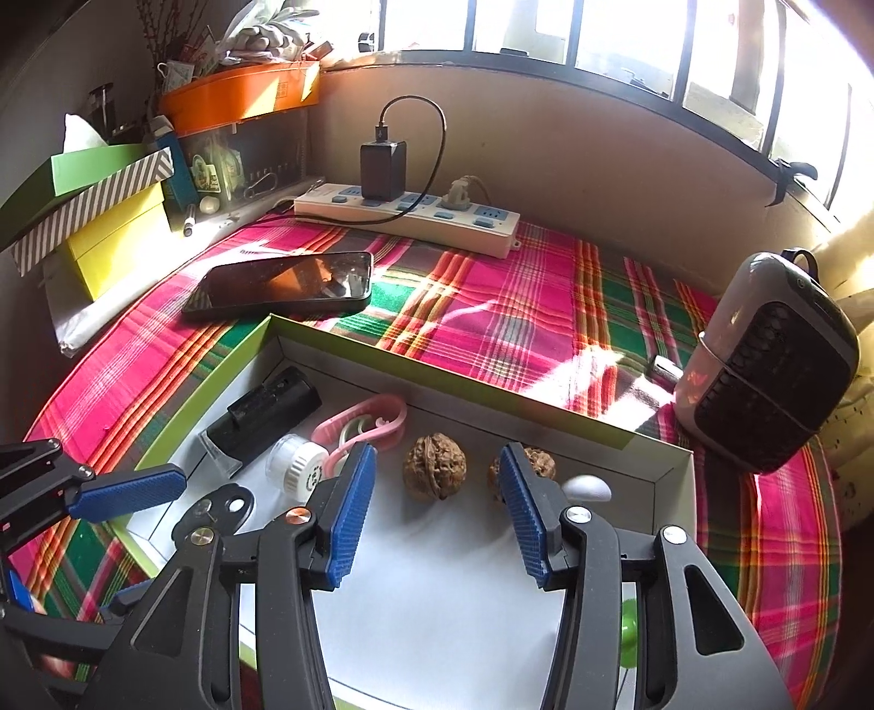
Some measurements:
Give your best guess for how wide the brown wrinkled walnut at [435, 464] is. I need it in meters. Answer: Approximately 0.026 meters
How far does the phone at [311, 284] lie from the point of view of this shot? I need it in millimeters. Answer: Approximately 237 millimeters
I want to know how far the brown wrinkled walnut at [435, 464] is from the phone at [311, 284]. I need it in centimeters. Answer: Approximately 17.3 centimeters
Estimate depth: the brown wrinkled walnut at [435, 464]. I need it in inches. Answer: Approximately 5.3 inches
